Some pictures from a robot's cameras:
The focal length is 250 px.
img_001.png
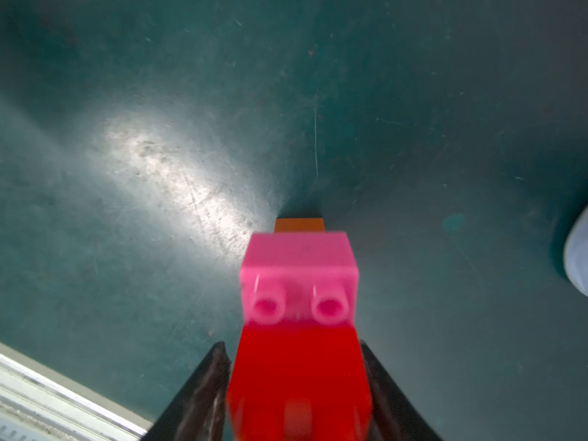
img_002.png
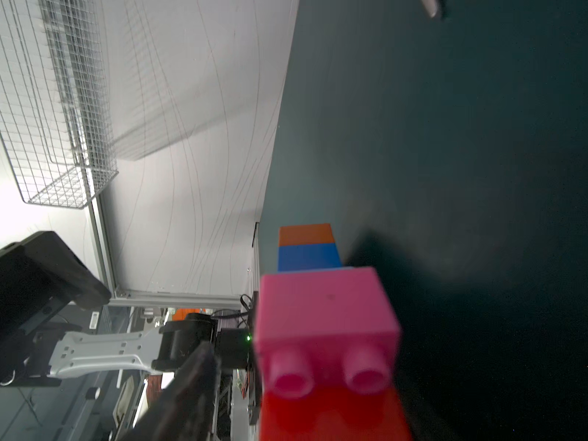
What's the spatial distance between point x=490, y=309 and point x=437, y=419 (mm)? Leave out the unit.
32
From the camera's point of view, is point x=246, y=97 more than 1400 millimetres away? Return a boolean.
False
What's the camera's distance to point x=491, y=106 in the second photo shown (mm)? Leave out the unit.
80
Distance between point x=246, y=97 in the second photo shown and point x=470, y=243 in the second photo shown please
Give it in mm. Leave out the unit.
605
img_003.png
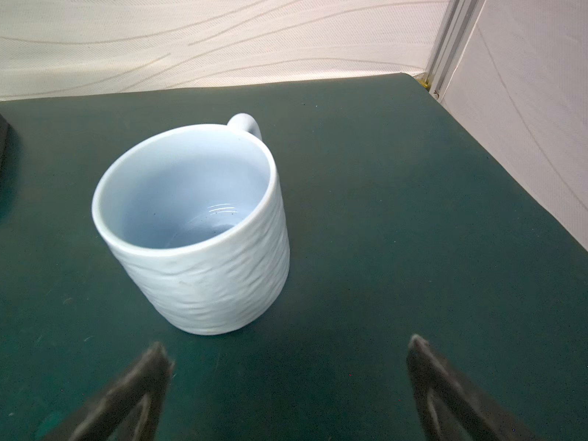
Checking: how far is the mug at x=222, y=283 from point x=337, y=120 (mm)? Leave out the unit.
279
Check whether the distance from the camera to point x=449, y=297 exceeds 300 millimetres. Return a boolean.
False
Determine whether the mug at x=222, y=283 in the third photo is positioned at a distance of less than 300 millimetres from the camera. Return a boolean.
True
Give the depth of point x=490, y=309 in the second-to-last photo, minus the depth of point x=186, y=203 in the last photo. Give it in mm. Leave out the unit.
-109
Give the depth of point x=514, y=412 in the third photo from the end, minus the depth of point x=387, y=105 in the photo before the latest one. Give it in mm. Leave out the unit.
121
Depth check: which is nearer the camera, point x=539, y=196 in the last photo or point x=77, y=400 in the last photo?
point x=77, y=400 in the last photo
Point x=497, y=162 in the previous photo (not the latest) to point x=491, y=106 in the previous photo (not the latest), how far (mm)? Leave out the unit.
17
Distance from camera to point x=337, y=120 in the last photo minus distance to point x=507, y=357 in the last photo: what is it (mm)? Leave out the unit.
169
